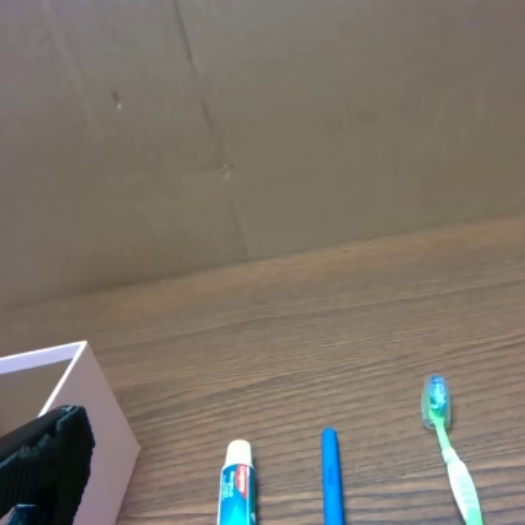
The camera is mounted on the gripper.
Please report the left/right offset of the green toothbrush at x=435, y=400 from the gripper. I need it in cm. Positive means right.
8.5

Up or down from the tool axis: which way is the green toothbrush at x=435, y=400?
down

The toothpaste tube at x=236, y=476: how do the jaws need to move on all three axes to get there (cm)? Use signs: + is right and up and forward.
[-4.6, -17.5, 14.1]

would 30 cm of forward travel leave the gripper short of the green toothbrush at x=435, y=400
no

